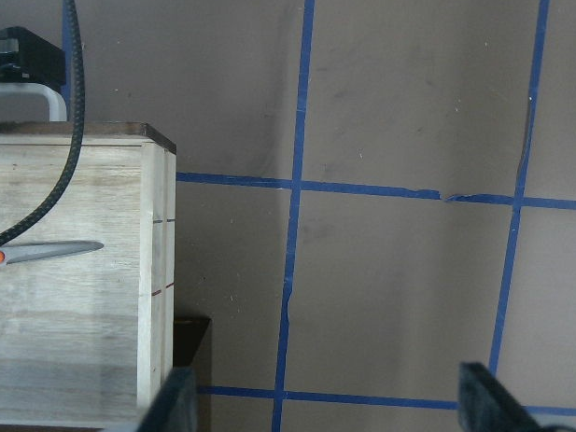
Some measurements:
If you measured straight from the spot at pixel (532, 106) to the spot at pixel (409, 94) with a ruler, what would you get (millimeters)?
Approx. 129 millimetres
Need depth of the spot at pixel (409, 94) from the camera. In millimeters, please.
Approx. 445 millimetres
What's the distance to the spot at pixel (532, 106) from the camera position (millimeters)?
Approx. 447 millimetres
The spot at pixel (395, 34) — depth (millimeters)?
Approx. 437 millimetres
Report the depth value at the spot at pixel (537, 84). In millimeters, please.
Approx. 444 millimetres
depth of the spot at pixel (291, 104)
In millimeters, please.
Approx. 447 millimetres
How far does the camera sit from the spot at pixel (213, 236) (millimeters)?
Approx. 466 millimetres
